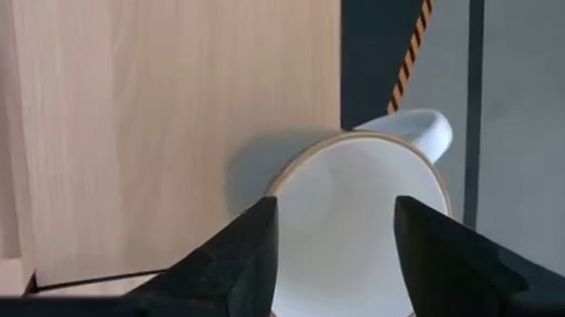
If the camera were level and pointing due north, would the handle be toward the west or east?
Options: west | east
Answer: east
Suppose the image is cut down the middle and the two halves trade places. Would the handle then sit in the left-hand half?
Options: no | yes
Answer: yes
